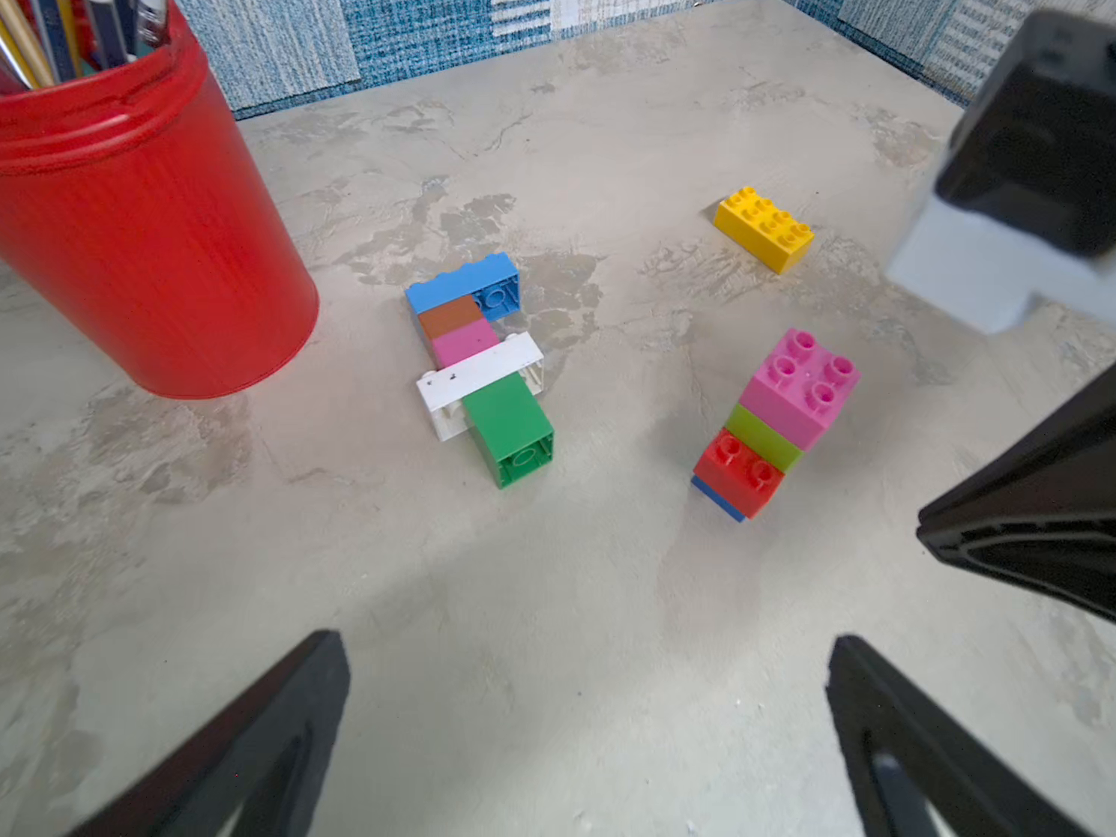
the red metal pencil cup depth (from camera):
183 mm
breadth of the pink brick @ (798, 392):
34 mm
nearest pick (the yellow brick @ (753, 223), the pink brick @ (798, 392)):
the pink brick
